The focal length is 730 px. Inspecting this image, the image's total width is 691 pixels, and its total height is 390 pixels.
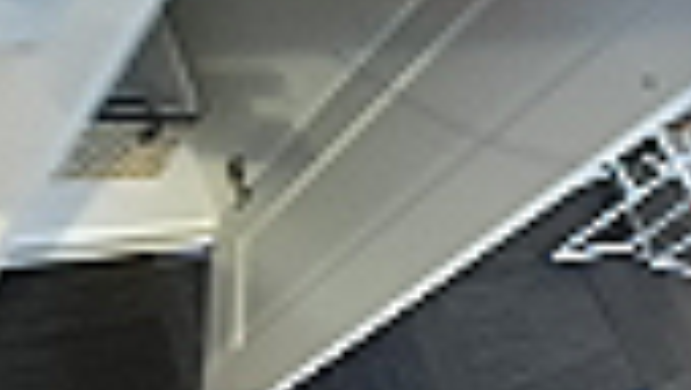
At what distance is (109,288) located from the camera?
126.1 cm

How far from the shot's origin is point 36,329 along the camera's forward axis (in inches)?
45.49

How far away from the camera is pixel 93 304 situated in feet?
4.025

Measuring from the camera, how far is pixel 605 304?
203.0 centimetres

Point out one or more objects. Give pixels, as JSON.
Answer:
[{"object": "wardrobe door", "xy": [443, 174]}]

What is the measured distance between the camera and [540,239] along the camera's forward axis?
2.024 m

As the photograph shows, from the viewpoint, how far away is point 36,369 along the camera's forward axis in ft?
3.686

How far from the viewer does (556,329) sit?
1842 millimetres

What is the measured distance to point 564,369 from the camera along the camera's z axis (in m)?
1.778
